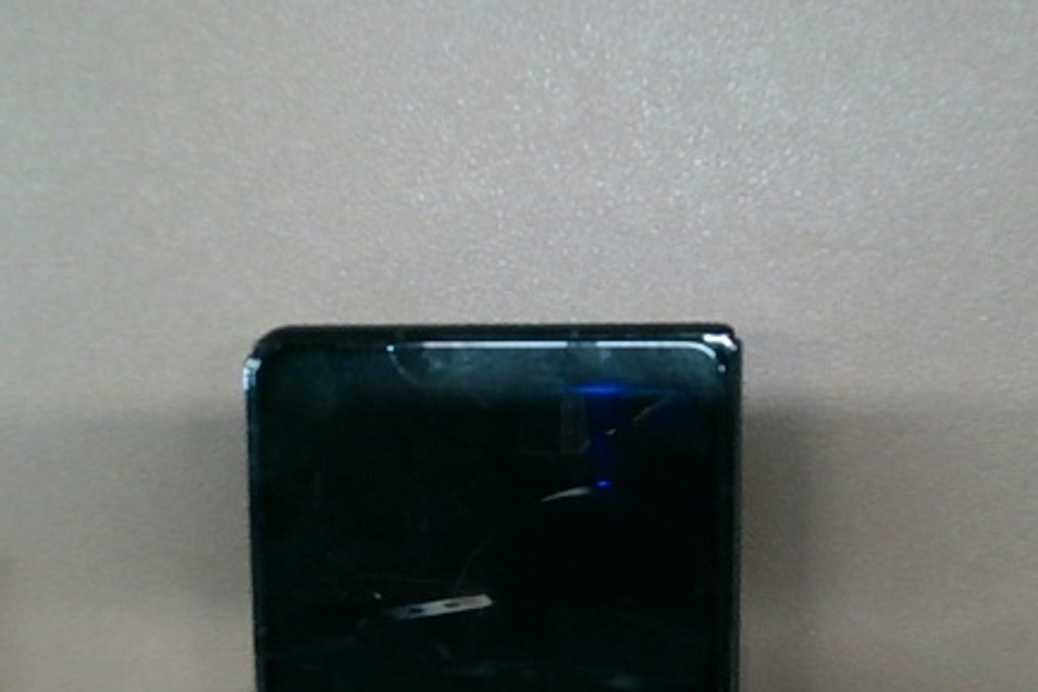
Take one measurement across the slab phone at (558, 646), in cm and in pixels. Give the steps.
Real span ≈ 7.0 cm
Opposite edges: (254, 646), (738, 646)
Apparent span = 738 - 254 = 484 px
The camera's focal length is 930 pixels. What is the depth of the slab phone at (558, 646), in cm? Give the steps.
Distance = focal length * real span / apparent span = 930 * 7.0 / 484 = 13.5 cm
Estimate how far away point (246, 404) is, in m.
0.131
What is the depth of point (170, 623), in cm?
14.7
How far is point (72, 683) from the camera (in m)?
0.149
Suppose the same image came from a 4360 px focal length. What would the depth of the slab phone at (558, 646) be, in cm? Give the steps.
Distance = focal length * real span / apparent span = 4360 * 7.0 / 484 = 63.1 cm
